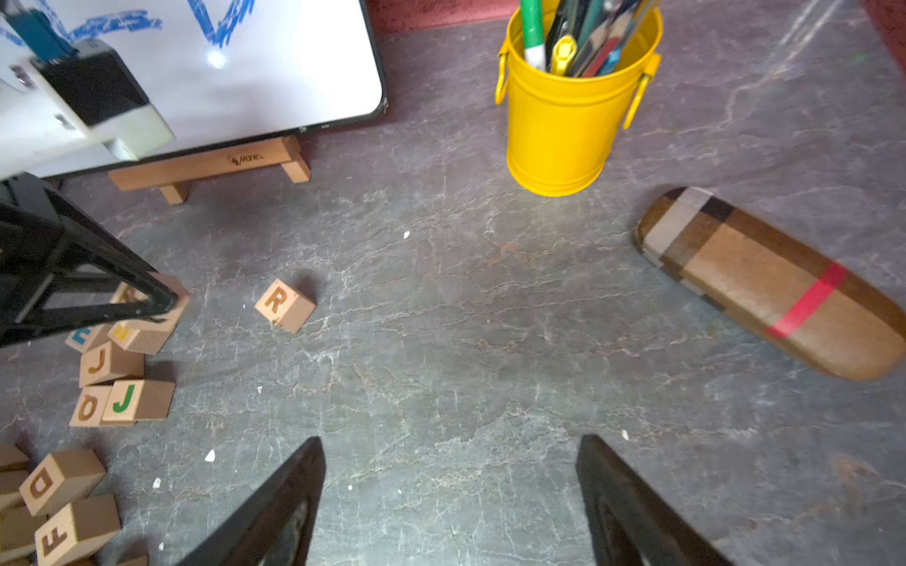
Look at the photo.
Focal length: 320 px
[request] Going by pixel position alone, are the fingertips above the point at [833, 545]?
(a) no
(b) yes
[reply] (b)
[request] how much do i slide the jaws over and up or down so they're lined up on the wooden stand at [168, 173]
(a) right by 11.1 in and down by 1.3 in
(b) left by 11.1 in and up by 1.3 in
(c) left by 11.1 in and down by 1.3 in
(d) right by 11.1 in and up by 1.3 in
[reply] (b)
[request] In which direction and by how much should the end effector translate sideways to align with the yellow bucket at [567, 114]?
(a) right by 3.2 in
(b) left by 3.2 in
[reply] (a)
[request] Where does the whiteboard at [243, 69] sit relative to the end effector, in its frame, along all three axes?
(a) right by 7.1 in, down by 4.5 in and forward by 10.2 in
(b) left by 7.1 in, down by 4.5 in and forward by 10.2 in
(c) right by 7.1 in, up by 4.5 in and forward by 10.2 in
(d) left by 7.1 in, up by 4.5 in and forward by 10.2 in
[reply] (d)
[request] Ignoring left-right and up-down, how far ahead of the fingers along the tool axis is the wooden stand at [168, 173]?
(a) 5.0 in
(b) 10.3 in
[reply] (b)
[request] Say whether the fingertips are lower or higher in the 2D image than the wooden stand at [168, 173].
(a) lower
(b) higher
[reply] (a)
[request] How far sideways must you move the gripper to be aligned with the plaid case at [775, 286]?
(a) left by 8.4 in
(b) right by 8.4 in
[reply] (b)
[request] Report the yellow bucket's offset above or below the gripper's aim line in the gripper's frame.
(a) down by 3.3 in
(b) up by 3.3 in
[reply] (b)
